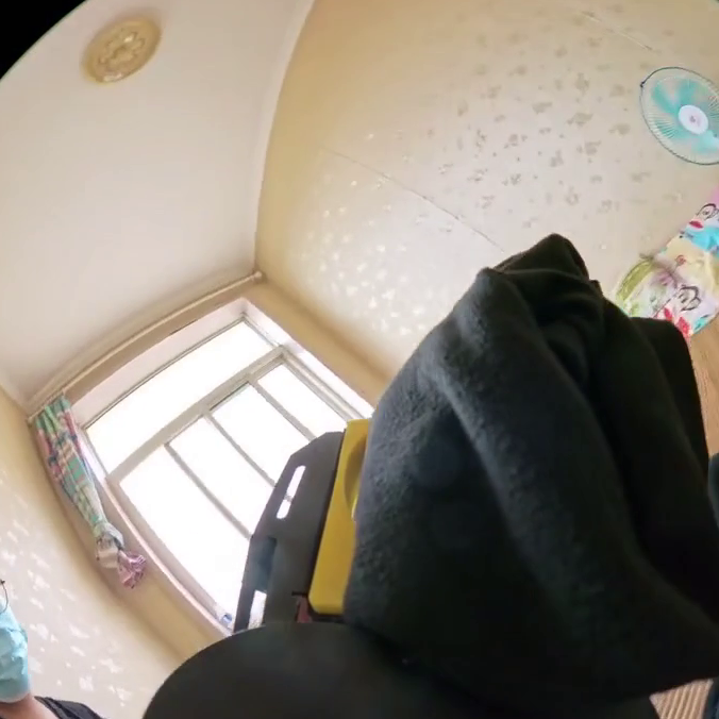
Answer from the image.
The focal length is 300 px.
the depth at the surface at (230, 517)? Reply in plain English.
From where the picture was taken, the surface at (230, 517) is about 1.90 meters away.

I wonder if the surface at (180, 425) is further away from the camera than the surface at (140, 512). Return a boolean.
true

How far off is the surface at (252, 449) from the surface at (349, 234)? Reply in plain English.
distance from the surface at (349, 234) to the surface at (252, 449) is roughly 1.91 meters

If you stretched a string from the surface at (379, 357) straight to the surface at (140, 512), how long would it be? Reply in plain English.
The estimated distance from the surface at (140, 512) to the surface at (379, 357) is 2.40 meters.

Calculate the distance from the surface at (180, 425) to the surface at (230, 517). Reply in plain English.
The distance separating the surface at (180, 425) and the surface at (230, 517) is roughly 0.92 meters.

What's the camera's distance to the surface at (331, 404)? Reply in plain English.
The range from the camera to the surface at (331, 404) is 2.80 meters.

